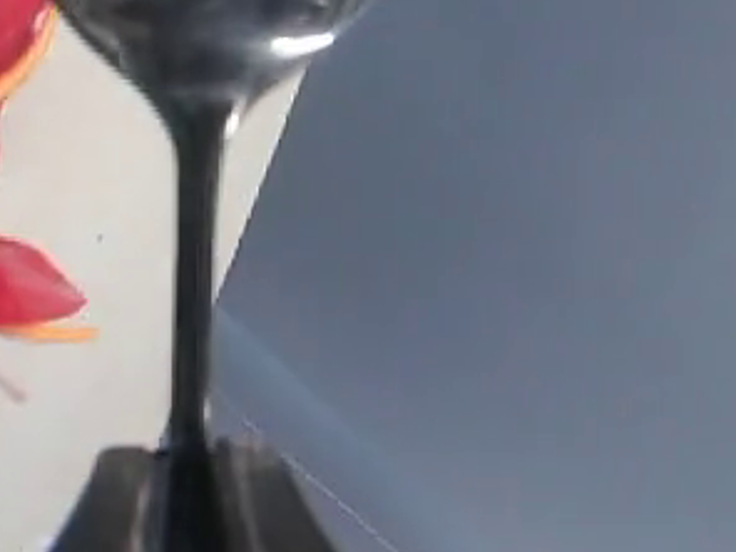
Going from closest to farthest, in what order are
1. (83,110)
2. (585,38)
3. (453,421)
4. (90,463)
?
(83,110)
(90,463)
(585,38)
(453,421)

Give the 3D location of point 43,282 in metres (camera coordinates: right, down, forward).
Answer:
(-0.107, 0.002, 0.397)

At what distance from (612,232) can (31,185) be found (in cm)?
51.4

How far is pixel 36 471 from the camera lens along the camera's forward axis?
0.661m

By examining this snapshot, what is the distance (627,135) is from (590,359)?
0.172 metres

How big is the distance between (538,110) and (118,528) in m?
0.841

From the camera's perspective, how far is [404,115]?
981 millimetres

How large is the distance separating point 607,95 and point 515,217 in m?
0.119

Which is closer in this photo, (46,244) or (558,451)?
(46,244)

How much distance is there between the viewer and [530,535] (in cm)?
101.8

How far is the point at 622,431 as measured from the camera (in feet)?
3.117

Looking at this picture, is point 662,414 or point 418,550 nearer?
point 662,414

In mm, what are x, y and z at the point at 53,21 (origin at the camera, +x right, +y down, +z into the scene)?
(-119, -97, 450)

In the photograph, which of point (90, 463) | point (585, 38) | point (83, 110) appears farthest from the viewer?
point (585, 38)

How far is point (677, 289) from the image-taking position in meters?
0.896

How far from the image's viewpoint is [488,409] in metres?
1.008

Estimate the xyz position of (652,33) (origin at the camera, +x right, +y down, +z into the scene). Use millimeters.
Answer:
(188, -163, 851)

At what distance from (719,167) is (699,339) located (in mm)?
123

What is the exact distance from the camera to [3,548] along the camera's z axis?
68.5cm

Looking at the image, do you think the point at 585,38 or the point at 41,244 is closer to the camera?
the point at 41,244

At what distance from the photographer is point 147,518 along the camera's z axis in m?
0.099

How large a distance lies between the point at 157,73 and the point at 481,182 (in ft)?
2.797

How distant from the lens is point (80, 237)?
1.827 ft
